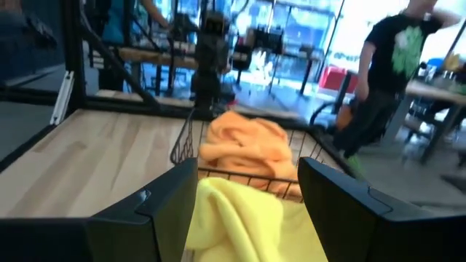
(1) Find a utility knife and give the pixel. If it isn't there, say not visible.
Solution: not visible
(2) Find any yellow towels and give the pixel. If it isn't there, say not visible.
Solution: (240, 217)
